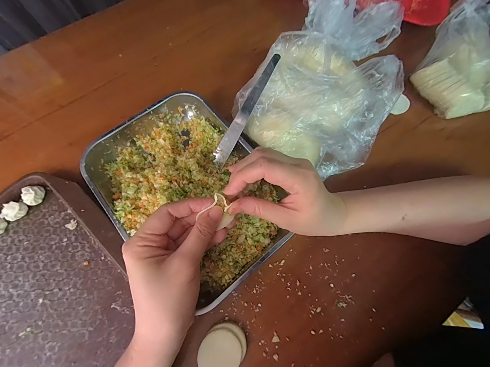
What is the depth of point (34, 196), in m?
0.289
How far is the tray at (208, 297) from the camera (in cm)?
28.6
